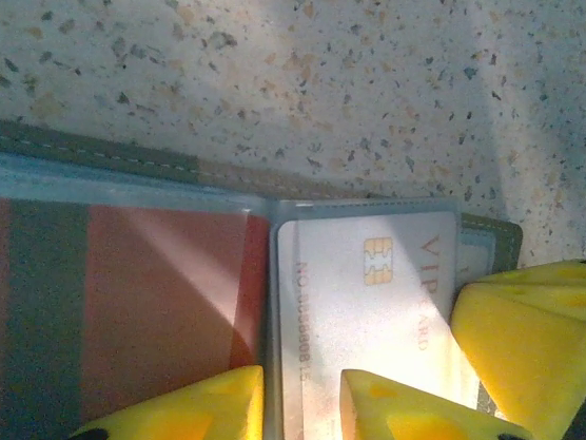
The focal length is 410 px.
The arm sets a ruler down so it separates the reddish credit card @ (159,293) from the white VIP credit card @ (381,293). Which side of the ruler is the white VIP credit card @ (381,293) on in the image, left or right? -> Right.
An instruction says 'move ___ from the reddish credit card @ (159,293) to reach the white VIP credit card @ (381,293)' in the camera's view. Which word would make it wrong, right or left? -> Left.
